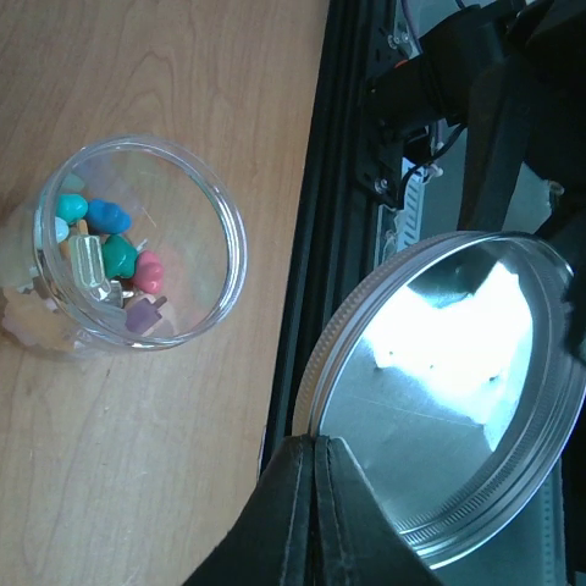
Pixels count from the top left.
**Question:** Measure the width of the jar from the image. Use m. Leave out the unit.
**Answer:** 0.078

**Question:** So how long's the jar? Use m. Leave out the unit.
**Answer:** 0.120

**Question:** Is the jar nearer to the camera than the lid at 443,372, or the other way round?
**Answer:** lid

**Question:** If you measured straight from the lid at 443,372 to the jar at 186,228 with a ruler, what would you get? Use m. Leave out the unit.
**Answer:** 0.231

